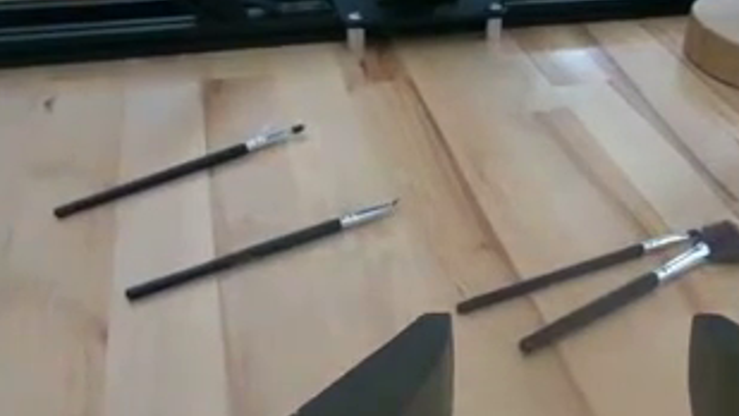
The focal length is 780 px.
What's the distance to point (94,149) from the camera position? Roughly is fine.
Answer: It's about 471 millimeters away.
Please report the distance between the lens and point (546,233). Roughly is fine.
Answer: About 396 millimeters from the camera.
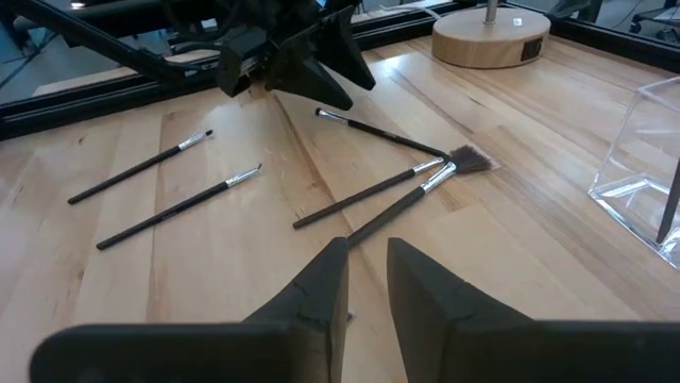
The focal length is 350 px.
What's the distance to point (607,93) from the camera position? Roughly is fine.
Answer: It's about 341 millimeters away.
Please report the distance between the lens and point (272,251). Roughly is fine.
Answer: About 233 millimeters from the camera.
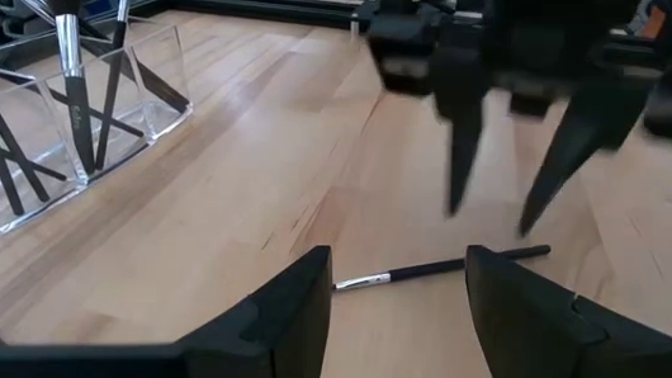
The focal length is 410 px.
What's the distance to point (412,42) from the camera position? Roughly is fine.
Answer: It's about 213 millimeters away.
Please report the distance between the lens and point (110,201). Roughly is fine.
Answer: About 288 millimeters from the camera.
